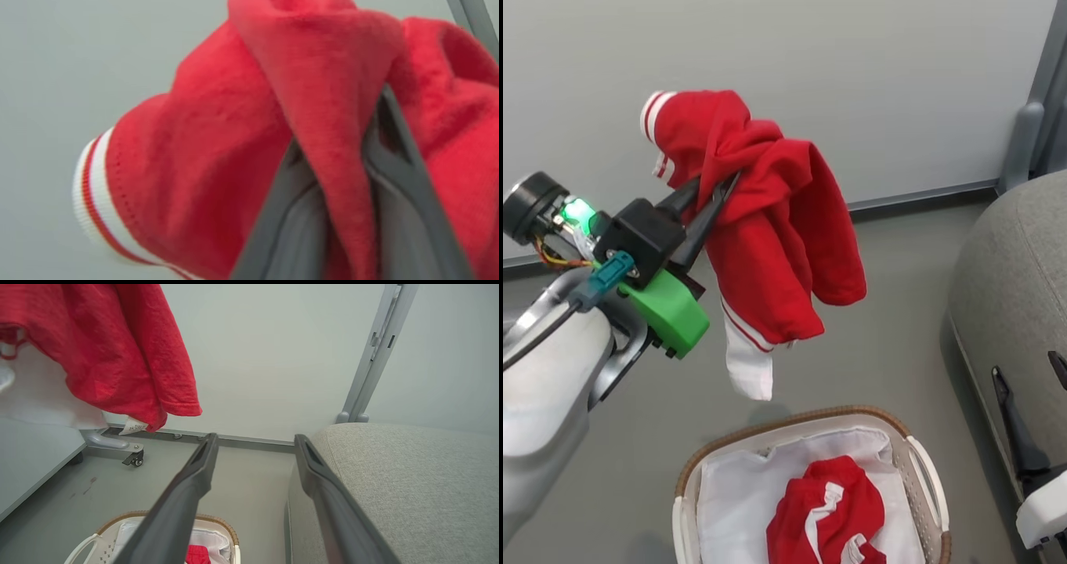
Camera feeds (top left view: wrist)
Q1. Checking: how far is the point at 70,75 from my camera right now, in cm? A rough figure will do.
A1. 48 cm

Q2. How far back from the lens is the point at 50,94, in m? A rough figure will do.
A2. 0.47 m

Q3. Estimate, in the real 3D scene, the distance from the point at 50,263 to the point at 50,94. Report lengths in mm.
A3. 163 mm

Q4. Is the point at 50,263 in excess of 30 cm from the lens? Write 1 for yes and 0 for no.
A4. 1

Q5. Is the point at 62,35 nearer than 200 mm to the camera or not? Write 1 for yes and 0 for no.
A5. 0

